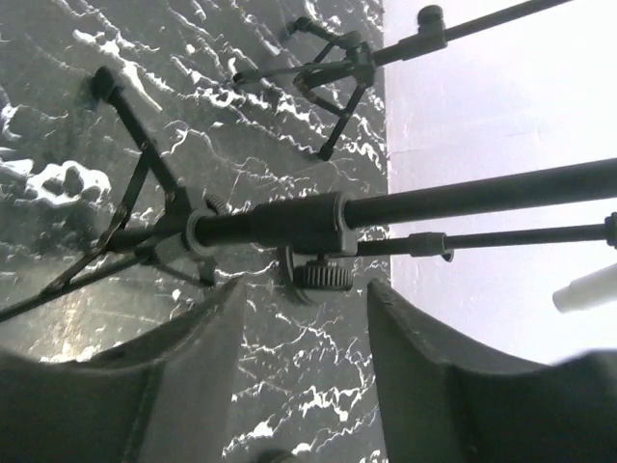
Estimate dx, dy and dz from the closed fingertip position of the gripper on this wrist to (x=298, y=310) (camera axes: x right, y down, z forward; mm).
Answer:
(-10, 58, 245)

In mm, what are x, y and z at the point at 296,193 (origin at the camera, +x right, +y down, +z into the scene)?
(-14, -45, 409)

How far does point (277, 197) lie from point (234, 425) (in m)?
0.208

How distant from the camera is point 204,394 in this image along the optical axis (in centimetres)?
9.3

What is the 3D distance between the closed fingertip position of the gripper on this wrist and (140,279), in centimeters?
14.1

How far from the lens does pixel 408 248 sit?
1.150 feet

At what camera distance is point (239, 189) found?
1.082 feet

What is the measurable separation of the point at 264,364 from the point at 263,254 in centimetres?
10.0

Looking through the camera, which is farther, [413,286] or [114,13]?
[413,286]

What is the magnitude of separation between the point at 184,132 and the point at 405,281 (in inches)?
18.25

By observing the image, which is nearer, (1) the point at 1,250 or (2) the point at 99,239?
(1) the point at 1,250

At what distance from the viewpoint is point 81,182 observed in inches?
8.43

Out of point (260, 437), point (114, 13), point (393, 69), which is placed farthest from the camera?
point (393, 69)

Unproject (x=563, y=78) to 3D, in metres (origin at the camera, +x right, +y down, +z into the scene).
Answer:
(0.381, -0.235, 0.560)

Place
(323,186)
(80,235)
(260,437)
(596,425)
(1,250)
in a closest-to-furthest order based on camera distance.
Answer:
(596,425)
(1,250)
(80,235)
(260,437)
(323,186)

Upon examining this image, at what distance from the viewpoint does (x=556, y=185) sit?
0.102m

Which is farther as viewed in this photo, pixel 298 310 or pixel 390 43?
pixel 390 43

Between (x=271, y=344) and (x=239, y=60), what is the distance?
0.865 ft

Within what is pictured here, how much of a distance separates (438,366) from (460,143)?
62.5 cm

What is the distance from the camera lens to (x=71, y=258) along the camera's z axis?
8.13 inches

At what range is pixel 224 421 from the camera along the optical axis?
4.52 inches

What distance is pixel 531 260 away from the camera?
1.807 ft

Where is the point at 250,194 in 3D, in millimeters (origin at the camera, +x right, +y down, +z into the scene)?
(-53, -37, 342)

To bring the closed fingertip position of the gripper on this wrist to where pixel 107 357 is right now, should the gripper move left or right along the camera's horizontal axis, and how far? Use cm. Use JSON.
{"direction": "left", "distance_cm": 3.7}

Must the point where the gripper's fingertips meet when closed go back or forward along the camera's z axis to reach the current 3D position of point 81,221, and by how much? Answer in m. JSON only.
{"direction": "forward", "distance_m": 0.063}

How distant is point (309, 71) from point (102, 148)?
0.236 metres

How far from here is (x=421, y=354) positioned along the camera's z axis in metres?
0.077
